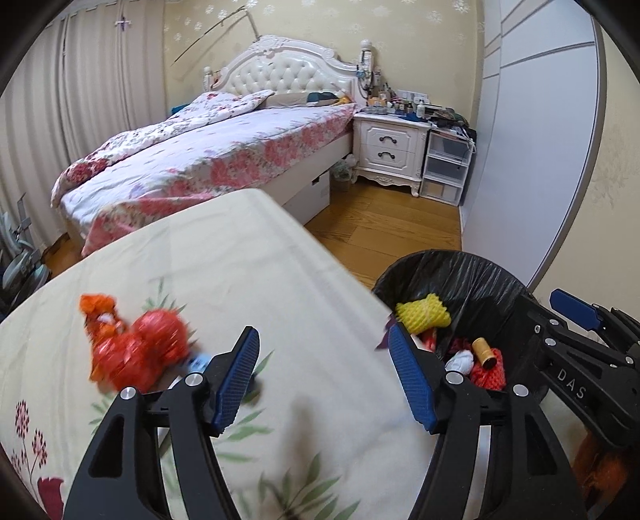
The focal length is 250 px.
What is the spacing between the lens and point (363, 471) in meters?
0.102

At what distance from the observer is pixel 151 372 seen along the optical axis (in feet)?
0.411

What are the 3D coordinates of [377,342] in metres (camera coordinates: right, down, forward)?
(0.039, 0.053, 0.167)

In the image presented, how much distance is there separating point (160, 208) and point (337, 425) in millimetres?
584

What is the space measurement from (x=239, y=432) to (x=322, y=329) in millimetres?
95

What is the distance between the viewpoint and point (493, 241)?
741 mm

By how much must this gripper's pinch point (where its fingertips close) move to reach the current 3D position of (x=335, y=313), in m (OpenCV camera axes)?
(0.010, -0.001, 0.057)

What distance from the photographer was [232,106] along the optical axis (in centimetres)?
156.9

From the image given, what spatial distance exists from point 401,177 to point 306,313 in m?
1.720

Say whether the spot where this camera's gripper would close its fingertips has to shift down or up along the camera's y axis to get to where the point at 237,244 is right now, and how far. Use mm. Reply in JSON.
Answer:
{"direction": "up", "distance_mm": 61}

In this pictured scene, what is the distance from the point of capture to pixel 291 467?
0.346ft

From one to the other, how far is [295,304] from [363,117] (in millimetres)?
1665

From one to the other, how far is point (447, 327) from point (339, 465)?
27.4 cm

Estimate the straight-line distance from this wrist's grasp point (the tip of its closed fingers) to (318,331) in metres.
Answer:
0.046

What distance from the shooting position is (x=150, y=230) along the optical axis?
288mm

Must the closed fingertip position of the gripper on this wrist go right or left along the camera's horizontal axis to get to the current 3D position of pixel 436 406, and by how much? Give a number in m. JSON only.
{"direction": "right", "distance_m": 0.036}

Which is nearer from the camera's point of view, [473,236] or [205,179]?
[205,179]

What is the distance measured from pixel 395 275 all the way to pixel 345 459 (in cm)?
26.0

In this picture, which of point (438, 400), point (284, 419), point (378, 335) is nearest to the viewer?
point (438, 400)

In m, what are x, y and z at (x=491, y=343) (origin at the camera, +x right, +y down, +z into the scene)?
(0.264, 0.118, 0.309)

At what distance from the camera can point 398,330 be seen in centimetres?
10.8

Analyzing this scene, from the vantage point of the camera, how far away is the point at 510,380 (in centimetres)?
25.6

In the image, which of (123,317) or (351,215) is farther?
(351,215)

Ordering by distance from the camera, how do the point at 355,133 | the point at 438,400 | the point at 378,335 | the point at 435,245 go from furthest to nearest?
the point at 355,133
the point at 435,245
the point at 378,335
the point at 438,400

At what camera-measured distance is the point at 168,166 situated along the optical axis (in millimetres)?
563

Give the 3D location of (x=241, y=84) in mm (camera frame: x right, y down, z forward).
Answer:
(-835, -1877, 1877)

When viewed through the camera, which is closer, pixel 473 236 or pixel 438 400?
pixel 438 400
